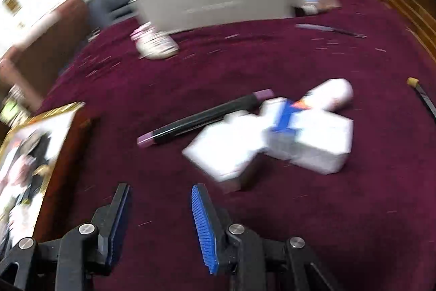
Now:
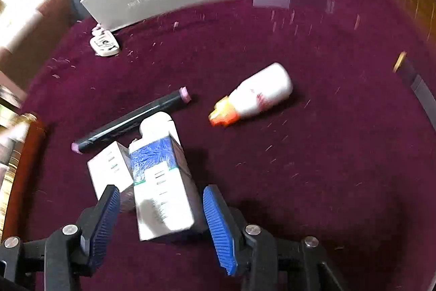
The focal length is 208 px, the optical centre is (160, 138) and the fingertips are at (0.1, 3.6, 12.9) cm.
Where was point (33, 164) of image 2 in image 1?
[76, 157]
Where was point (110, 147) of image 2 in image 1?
[208, 133]
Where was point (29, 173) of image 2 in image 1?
[71, 166]
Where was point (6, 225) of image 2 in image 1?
[40, 220]
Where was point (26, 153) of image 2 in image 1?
[69, 144]
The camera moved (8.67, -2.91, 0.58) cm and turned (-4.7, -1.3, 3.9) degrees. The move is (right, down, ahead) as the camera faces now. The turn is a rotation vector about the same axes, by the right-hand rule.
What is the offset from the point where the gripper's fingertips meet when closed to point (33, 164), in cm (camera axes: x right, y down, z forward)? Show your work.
Same point in image 1: (76, 157)
Lens distortion: too large to triangulate
Depth by eye ≈ 28.6 cm
Right of the camera ≈ -20.4 cm
Down from the camera ≈ 4.2 cm
Offset = (right, down, depth) - fingertips = (-20.4, 4.2, 28.6) - (0.1, 3.6, 12.9) = (-20.5, 0.6, 15.7) cm
Between the fingers? no
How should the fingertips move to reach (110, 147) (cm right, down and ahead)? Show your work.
Same point in image 1: (208, 133)
Lens distortion: small
Corrected for the turn = (208, 133) rotated by (4.7, 1.3, -3.9) degrees = (212, 112)
Disparity in x = 212 - 110 = 102 px
Pixels from centre = 212 - 160 = 52 px
Depth = (focal length × move right - pixels from centre × move ahead) / disparity = (208 × 8.67 - 52 × 0.58) / 102 = (1803.36 - 30.16) / 102 = 1773.2 / 102 = 17.4 cm
Right of the camera = (x - centre x) × depth / focal length = (110 - 160) × 17.4 / 208 = -4.2 cm
Down from the camera = (y - centre y) × depth / focal length = (147 - 138) × 17.4 / 208 = 0.8 cm
Offset = (right, down, depth) - fingertips = (-4.2, 0.8, 17.4) - (0.1, 3.6, 12.9) = (-4.3, -2.8, 4.5) cm
Between the fingers? no
